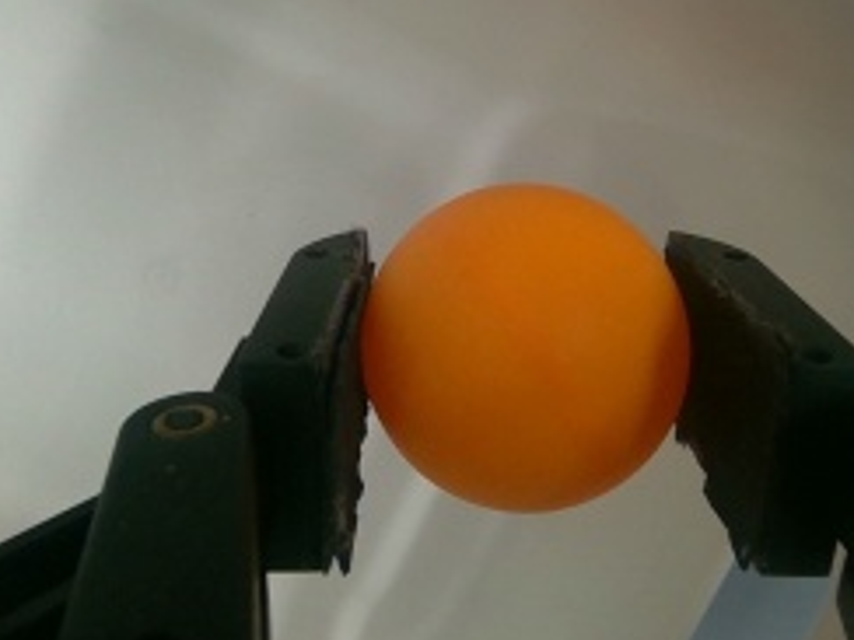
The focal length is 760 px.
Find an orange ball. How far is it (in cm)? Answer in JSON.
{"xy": [526, 323], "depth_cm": 8.5}
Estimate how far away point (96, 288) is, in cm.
20.5
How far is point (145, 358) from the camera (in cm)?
20.7
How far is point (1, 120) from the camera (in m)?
0.200
